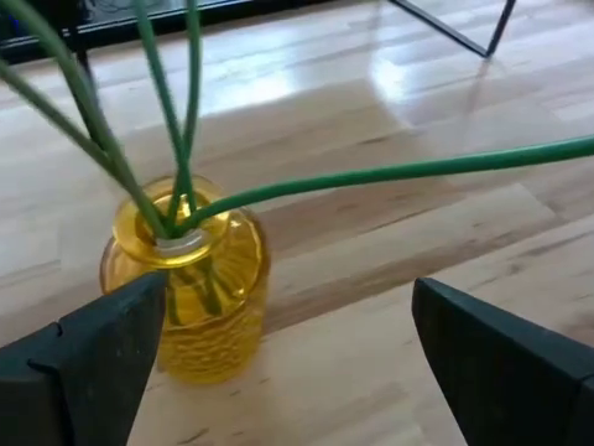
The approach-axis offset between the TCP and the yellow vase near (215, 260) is 1.7 in.
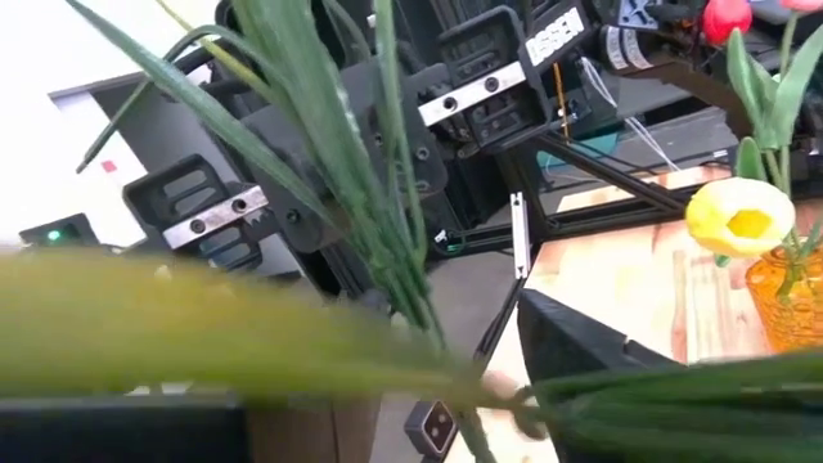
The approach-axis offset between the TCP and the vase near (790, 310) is 8.2 in.
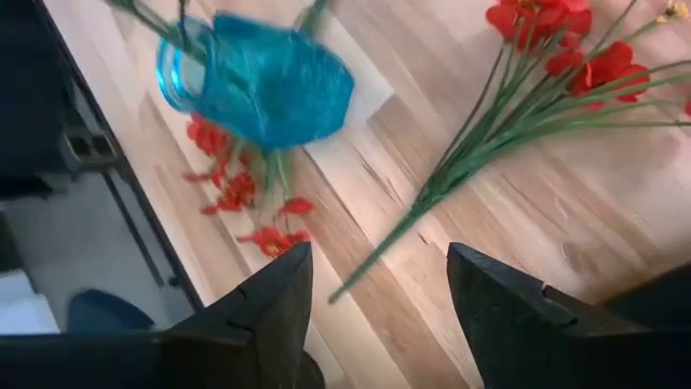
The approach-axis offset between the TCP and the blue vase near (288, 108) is 4.3 in.
